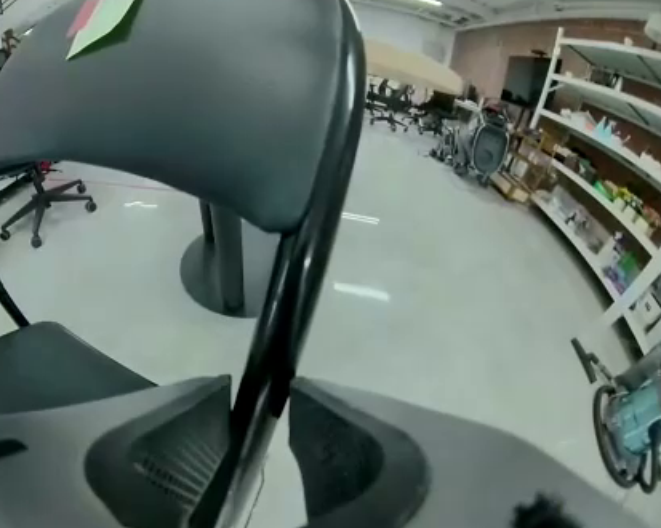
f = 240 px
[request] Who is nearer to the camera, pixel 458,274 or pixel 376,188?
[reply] pixel 458,274
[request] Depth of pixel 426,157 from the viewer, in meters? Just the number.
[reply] 2.95
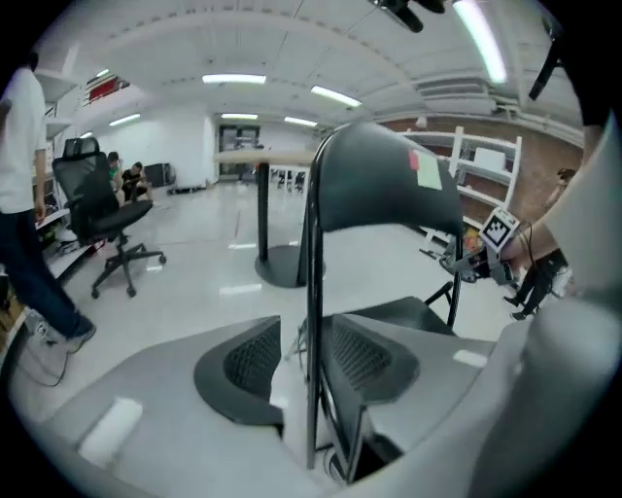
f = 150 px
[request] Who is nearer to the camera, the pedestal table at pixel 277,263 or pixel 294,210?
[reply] pedestal table at pixel 277,263
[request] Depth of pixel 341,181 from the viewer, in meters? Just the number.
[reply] 0.19
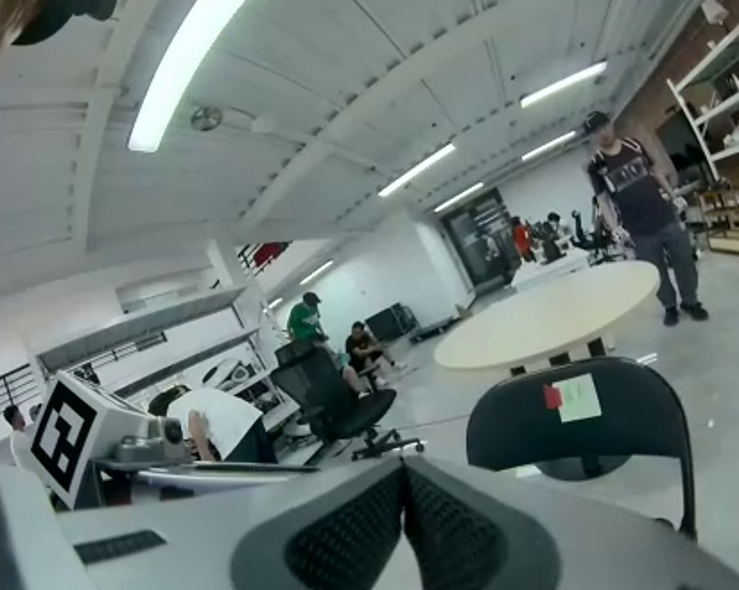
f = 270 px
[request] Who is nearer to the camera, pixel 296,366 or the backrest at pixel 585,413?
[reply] backrest at pixel 585,413
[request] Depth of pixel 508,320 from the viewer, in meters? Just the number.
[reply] 1.12
